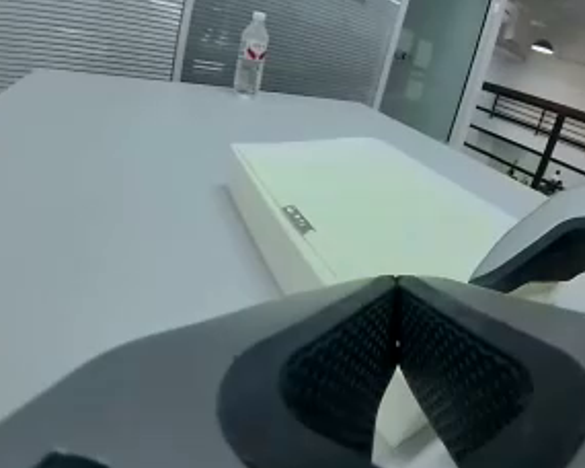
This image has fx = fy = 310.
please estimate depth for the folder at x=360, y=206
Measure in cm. 28.1 centimetres
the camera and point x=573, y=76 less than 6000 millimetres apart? yes
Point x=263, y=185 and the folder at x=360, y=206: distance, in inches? 3.5 inches
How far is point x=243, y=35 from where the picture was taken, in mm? 692 millimetres
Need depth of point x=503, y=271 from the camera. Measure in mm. 157 millimetres
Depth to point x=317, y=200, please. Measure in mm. 281 millimetres
